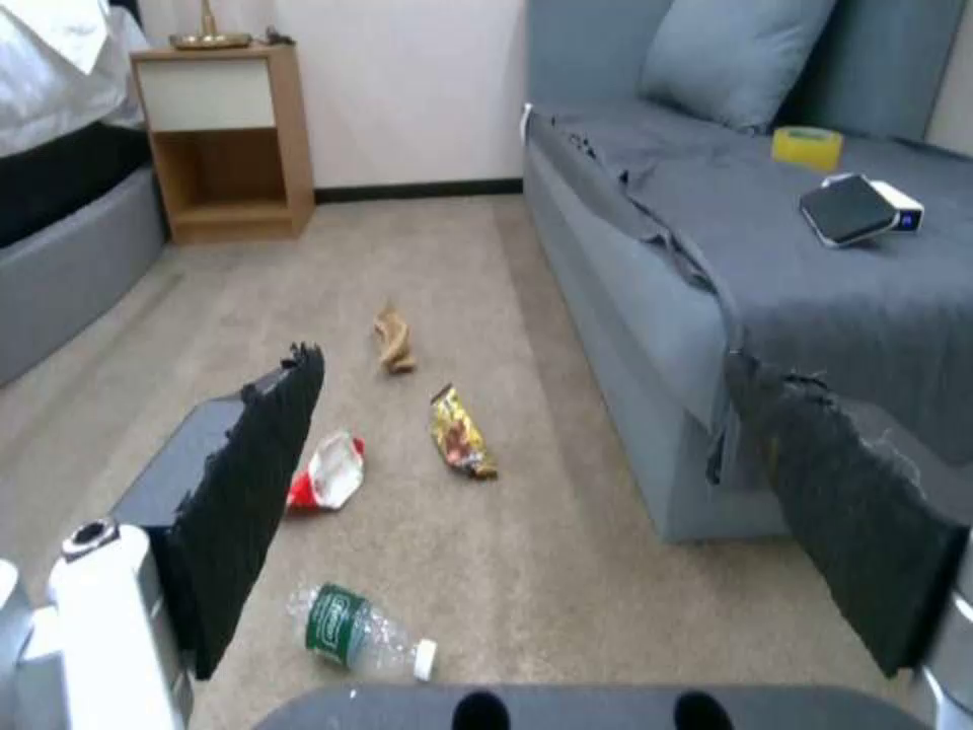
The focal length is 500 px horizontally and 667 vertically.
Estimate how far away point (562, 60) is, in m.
1.690
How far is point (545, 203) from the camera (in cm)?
137.6
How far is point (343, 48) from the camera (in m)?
1.739
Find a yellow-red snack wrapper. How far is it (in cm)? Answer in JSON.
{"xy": [457, 437], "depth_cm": 86.3}
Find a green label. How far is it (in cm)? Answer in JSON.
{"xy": [329, 637], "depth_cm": 55.5}
